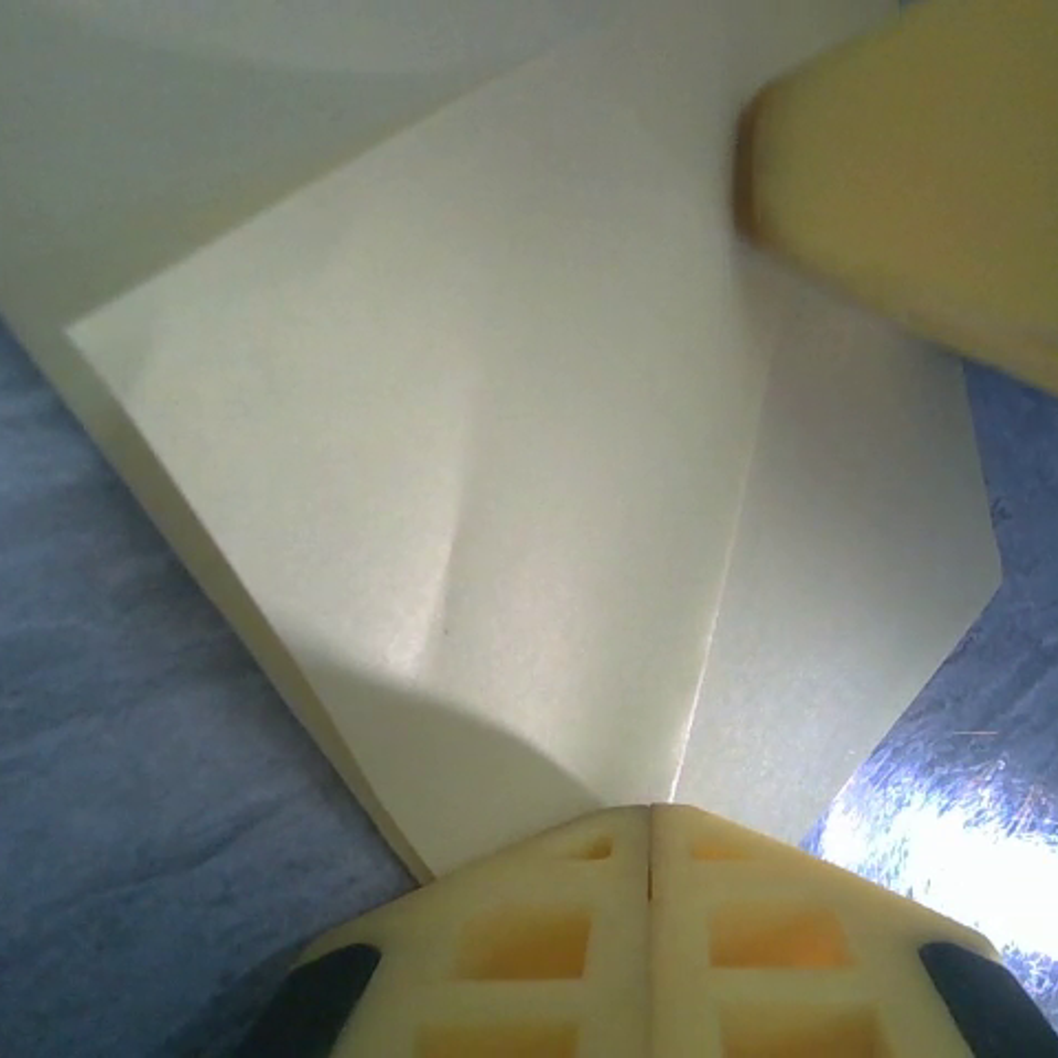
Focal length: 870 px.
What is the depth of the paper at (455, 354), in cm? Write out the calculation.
Physical size ≈ 6.7 cm
Edges: (455, 67), (457, 863)
Size in the image = √((457 - 455)² + (863 - 67)²) = 796 px
Distance = focal length · physical size / size in the image = 870 · 6.7 / 796 = 7.3 cm
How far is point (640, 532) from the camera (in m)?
0.086
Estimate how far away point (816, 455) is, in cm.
10.4
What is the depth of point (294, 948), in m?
0.070
